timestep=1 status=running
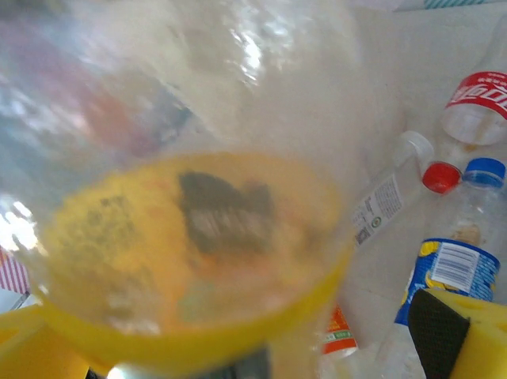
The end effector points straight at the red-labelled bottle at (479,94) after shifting 22 centimeters to the right and 2 centimeters up.
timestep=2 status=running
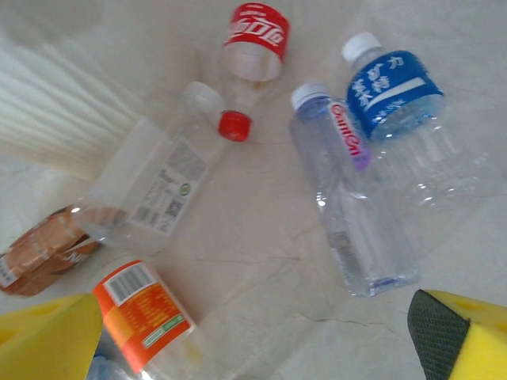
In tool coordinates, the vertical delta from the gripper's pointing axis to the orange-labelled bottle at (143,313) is 12 centimeters down.
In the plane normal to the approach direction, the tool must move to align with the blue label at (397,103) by 10 centimeters to the right and 3 centimeters up.
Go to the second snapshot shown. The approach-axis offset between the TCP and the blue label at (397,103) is 16 centimeters.
